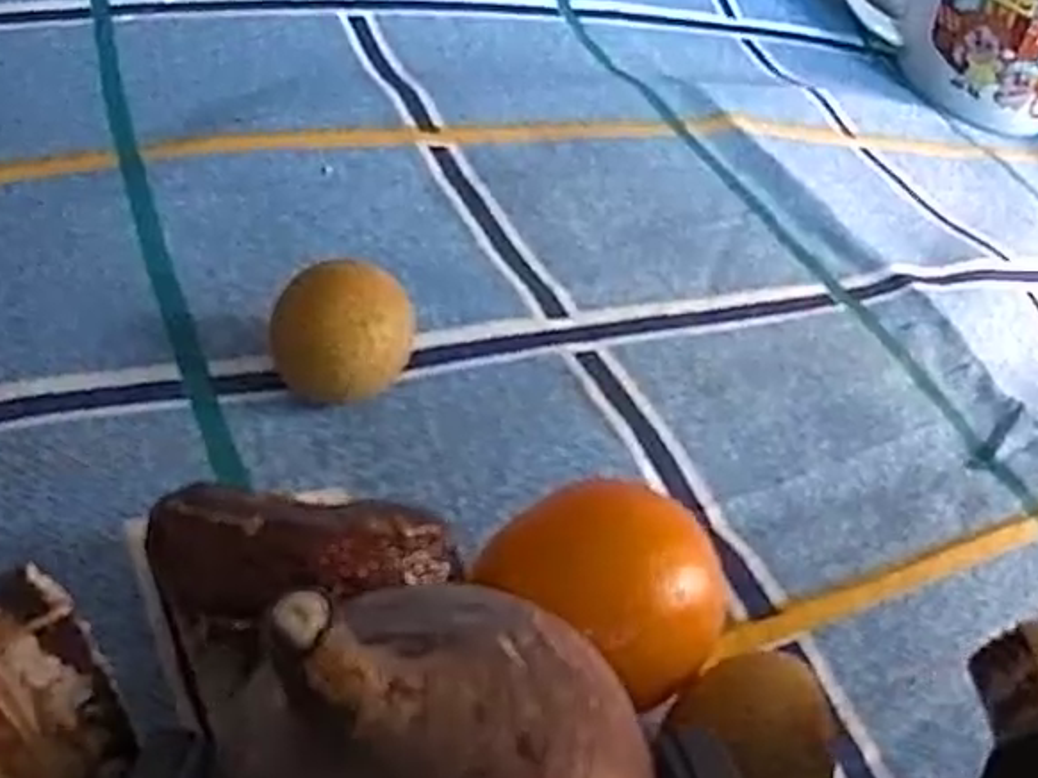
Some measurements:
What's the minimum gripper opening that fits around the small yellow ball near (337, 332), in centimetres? roughly 2.6 centimetres
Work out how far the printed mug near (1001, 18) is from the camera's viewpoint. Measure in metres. roughly 0.348 metres
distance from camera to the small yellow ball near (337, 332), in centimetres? roughly 18.7 centimetres
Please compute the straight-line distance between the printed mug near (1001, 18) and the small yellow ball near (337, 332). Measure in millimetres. roughly 321 millimetres
